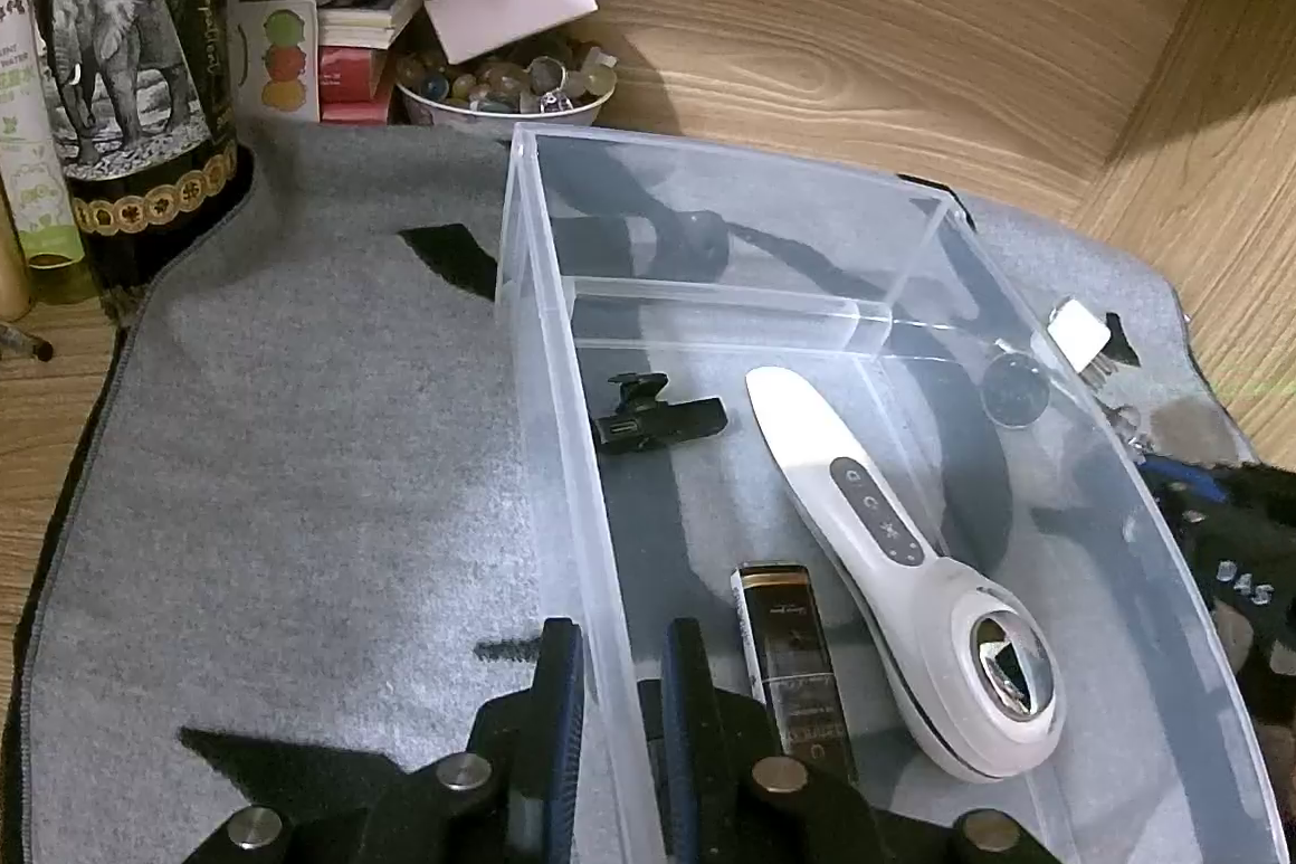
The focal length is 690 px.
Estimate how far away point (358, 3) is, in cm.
21.4
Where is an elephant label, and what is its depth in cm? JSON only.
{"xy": [126, 27], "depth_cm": 12.7}
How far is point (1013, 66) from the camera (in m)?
0.362
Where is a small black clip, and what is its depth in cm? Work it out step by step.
Position in the image: (657, 424)
Edge pixels: (655, 372), (662, 446)
Span in pixels = sqrt((662 - 655)^2 + (446 - 372)^2) = 74 px
True span ≈ 2.2 cm
Depth = focal length * true span / span in pixels = 690 * 2.2 / 74 = 20.5 cm
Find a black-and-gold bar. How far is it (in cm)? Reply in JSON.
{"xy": [785, 653], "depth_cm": 16.9}
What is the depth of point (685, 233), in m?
0.222
